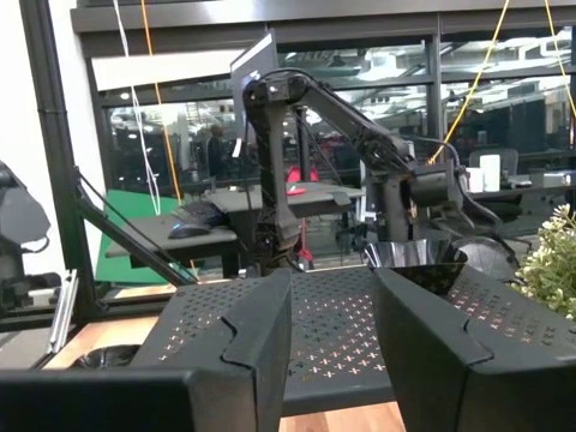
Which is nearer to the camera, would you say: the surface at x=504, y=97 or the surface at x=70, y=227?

Of the surface at x=504, y=97 and the surface at x=70, y=227, the one in front from the camera's view is the surface at x=70, y=227.

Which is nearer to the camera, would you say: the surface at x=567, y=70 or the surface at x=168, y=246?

Of the surface at x=567, y=70 and the surface at x=168, y=246, the one in front from the camera's view is the surface at x=168, y=246.

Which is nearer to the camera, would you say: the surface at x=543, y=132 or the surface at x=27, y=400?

Of the surface at x=543, y=132 and the surface at x=27, y=400, the one in front from the camera's view is the surface at x=27, y=400.

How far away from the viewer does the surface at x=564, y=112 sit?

In this image, the depth of the surface at x=564, y=112 is roughly 3.63 metres.

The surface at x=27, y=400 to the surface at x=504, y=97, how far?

From the surface at x=27, y=400 to the surface at x=504, y=97 it is 4.31 metres.

